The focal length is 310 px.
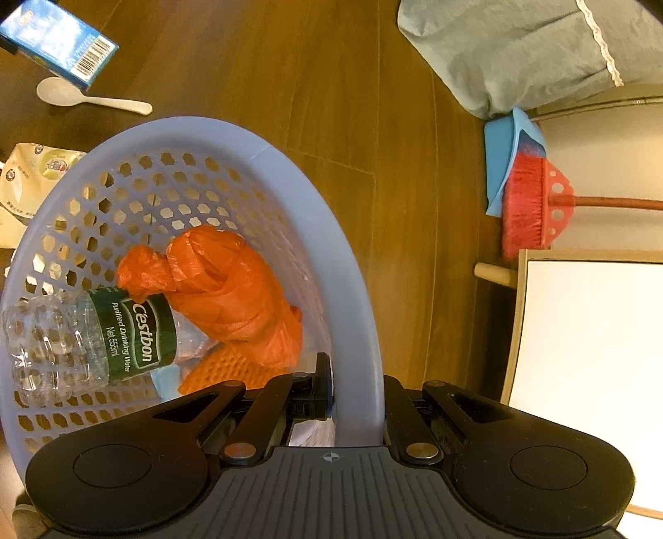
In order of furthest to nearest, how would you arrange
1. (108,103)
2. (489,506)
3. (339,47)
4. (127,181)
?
(339,47) > (108,103) > (127,181) > (489,506)

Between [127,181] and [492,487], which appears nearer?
[492,487]

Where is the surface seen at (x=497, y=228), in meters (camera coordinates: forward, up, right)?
(0.619, 0.132, 0.383)

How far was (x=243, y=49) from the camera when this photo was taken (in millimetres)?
318

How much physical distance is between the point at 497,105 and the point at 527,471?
2.376ft

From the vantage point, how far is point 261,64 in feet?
1.092

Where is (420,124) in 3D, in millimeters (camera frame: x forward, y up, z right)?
(479, 282, 169)

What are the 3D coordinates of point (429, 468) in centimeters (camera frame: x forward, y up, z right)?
(5.3, -3.5, 2.1)

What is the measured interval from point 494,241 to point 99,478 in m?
0.723

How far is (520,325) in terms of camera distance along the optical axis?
0.477 meters

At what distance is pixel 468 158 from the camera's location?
0.556m

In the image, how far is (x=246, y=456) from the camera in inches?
2.14

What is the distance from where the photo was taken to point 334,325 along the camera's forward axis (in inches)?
3.31

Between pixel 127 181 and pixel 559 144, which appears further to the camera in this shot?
pixel 559 144

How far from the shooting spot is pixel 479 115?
56.9 centimetres

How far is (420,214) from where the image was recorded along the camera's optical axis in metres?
0.490

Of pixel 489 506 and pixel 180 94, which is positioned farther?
pixel 180 94

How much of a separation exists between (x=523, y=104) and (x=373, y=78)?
37.0 cm

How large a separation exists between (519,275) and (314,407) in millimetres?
523

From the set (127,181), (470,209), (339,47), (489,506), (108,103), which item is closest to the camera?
(489,506)

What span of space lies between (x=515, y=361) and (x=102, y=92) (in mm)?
723

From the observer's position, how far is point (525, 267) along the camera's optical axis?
46.5 centimetres

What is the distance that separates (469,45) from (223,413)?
2.335 ft
